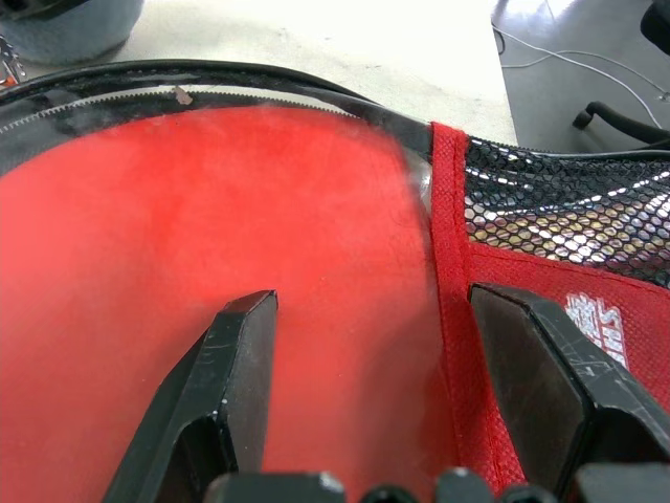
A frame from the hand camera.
Q: Tell me: pixel <285, 312> or pixel <568, 324>, which is nearer the camera?
A: pixel <568, 324>
Q: From where this photo was taken, how far away is pixel <230, 460> in cm?
A: roughly 6.4 centimeters
Q: how far away is pixel <665, 256> from the camera in this shot
(in cm)
A: roughly 12.1 centimeters
Q: Tell me whether pixel <543, 385> is closer to the camera than pixel <396, 400>. Write 1 for yes and 0 for no.
A: 1
